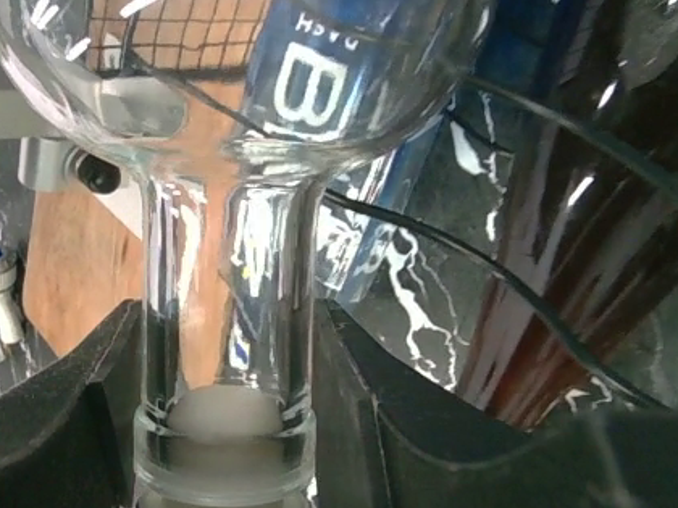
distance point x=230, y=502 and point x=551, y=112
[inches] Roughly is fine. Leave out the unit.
6
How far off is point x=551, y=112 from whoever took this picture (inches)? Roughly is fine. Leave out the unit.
8
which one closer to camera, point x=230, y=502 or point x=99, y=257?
point x=230, y=502
